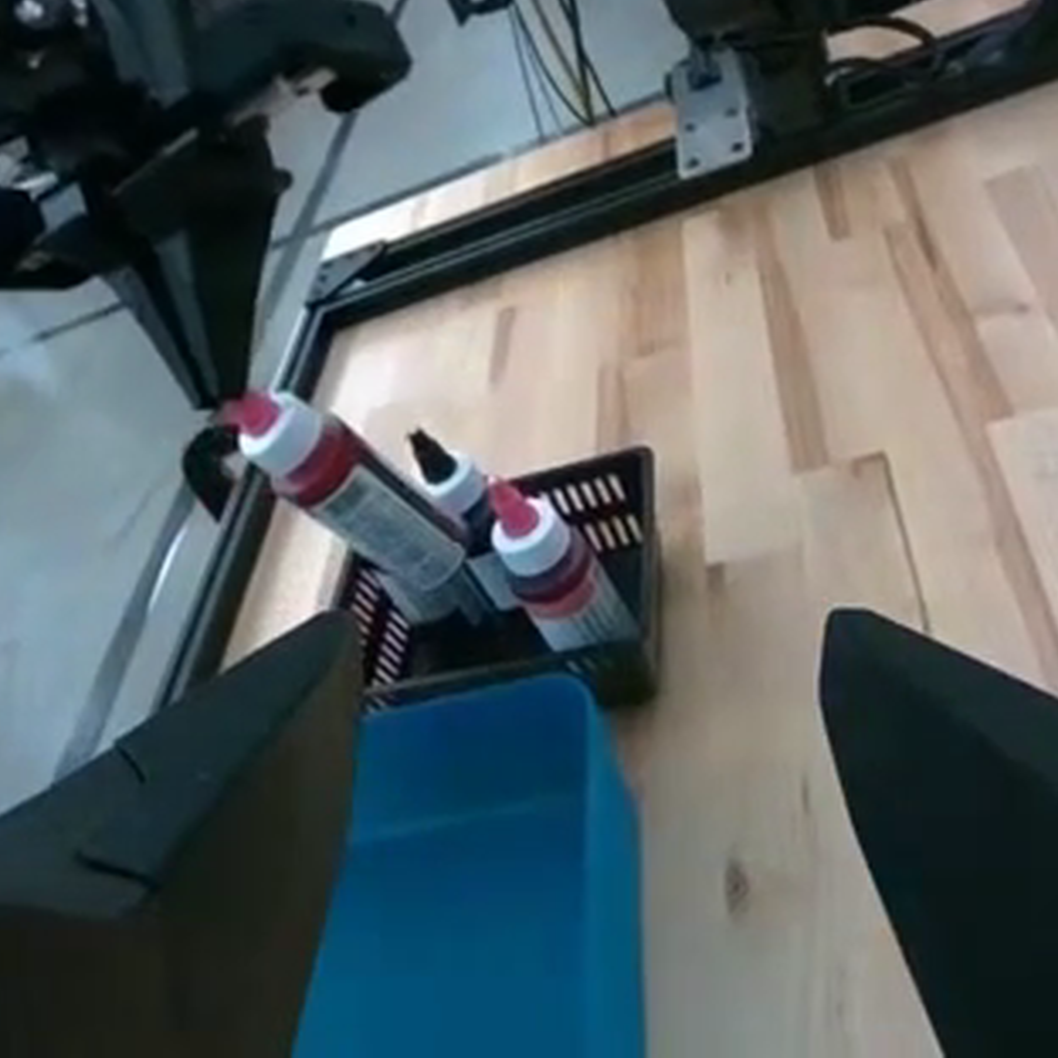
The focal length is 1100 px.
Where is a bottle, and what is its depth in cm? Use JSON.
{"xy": [561, 581], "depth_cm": 42.4}
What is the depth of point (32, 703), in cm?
217.7
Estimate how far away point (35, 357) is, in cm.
360.3
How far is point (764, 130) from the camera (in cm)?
72.6
